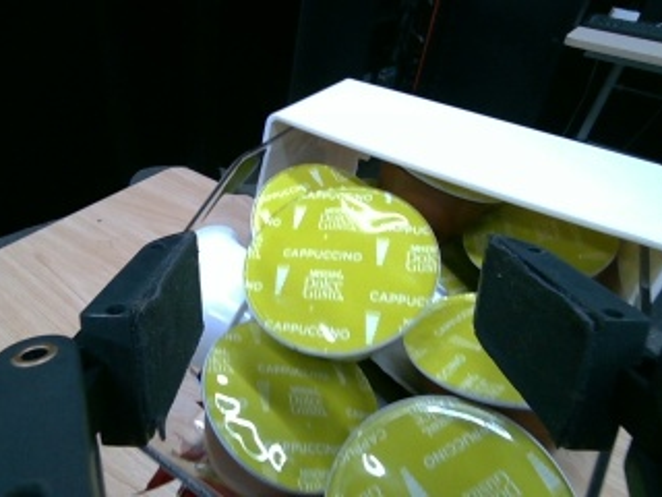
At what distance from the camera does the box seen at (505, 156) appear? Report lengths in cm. Estimated at 16.6 centimetres.
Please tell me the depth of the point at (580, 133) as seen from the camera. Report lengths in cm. It's about 156.1 centimetres away.
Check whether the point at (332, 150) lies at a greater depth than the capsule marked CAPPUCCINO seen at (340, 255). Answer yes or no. Yes.
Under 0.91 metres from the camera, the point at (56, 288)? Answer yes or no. Yes.
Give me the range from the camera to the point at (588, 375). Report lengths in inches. Estimated at 2.8 inches.
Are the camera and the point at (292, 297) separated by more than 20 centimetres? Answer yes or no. No.
